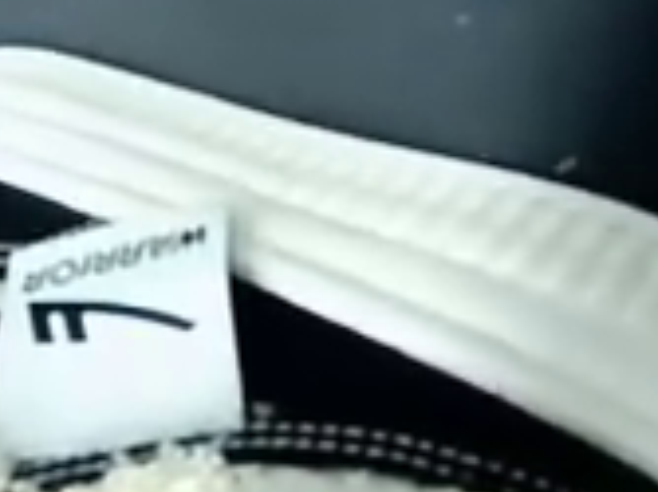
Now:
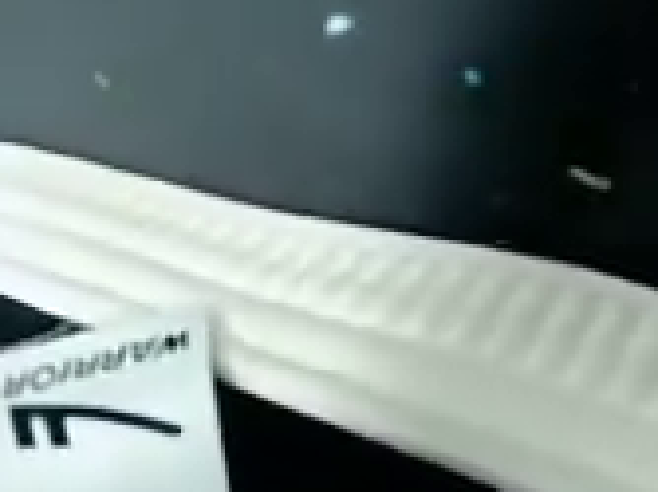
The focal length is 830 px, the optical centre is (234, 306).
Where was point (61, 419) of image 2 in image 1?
[78, 314]
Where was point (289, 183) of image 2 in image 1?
[317, 99]
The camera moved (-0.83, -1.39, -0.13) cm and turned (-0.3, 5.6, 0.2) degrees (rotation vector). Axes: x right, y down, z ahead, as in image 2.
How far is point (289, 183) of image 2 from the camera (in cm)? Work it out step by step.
Same point in image 1: (317, 99)
Lens distortion: small
Corrected for the turn = (317, 99) rotated by (0.3, -5.6, -0.2) degrees = (235, 95)
Shift in y = 95 - 183 = -88 px
Pixels from centre = 95 - 306 = -211 px
Depth = (focal length * move down - pixels from centre * move ahead) / shift = (830 * (-1.39) - (-211) * (-0.13)) / (-88) = (-1153.7 - 27.43) / (-88) = -1181.13 / (-88) = 13.4 cm
